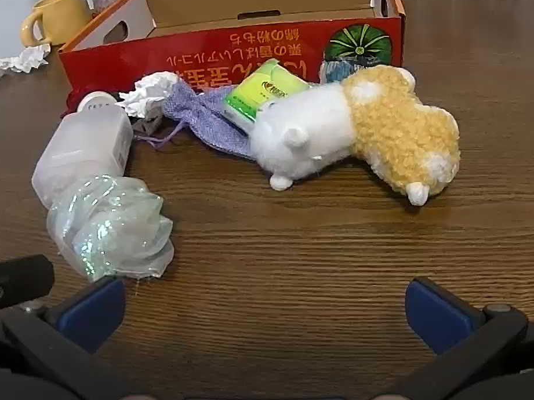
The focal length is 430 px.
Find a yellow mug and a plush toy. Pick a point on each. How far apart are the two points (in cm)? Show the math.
Yellow mug: at (64, 12), depth: about 60.4 cm
Plush toy: at (370, 117), depth: about 25.9 cm
Difference in the image plane: about 45.1 cm
Depth difference = 60.4 - 25.9 = 34.5 cm
Straight-line distance = sqrt(difference in the image plane^2 + depth difference^2) = sqrt(45.1^2 + 34.5^2) = 56.8 cm
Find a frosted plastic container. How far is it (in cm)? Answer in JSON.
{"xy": [90, 143], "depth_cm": 29.7}
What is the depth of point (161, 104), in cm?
31.9
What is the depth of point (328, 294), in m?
0.223
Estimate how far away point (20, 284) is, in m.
0.151
